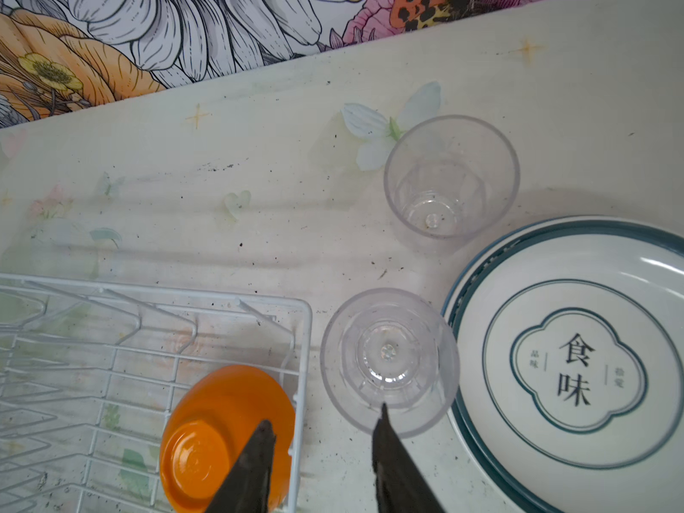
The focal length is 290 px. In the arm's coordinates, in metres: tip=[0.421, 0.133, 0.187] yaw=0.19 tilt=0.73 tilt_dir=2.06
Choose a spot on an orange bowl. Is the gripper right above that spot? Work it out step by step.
Orange bowl: at (208, 443)
Where the gripper would land: (367, 375)
Offset right in the picture: about -0.106 m
Offset up in the picture: about -0.038 m
Picture right, in the arm's axes = (cos(yaw), sin(yaw)) = (cos(0.19), sin(0.19)) = (0.982, 0.189)
Picture up, in the arm's axes = (-sin(yaw), cos(yaw)) = (-0.189, 0.982)
Move = offset right * picture right + offset up * picture up = -0.106 * (0.982, 0.189) + (-0.038) * (-0.189, 0.982) = (-0.097, -0.057) m
Target = tip + move = (0.421, 0.133) + (-0.097, -0.057) = (0.324, 0.076) m
Length of the move = sqrt((-0.097)^2 + (-0.057)^2) = 0.113 m
Lined up (within 0.02 m)? 0.113 >= 0.02, so no
